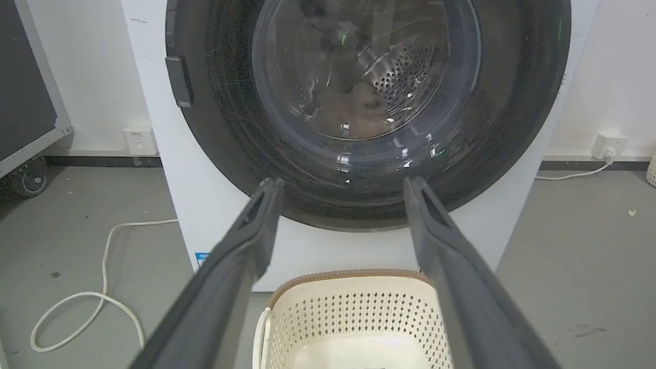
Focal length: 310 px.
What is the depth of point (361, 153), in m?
0.508
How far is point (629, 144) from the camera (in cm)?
114.4
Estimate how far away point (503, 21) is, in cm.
36.4
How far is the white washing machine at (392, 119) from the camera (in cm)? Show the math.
Physical size ≈ 59.7 cm
Edges: (151, 119), (556, 119)
Apparent size = 556 - 151 = 405 px
Distance = focal length × physical size / apparent size = 310 × 59.7 / 405 = 45.7 cm
